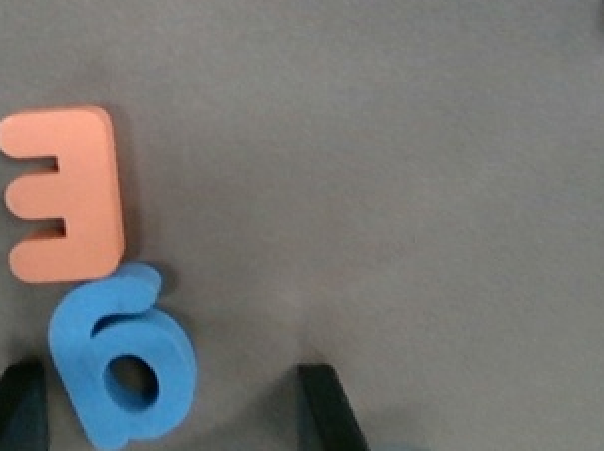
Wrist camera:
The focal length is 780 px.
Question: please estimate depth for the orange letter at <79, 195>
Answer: Roughly 0.142 m.

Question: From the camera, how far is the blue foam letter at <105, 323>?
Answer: Roughly 0.148 m.

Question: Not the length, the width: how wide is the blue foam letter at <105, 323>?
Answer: Roughly 0.025 m.

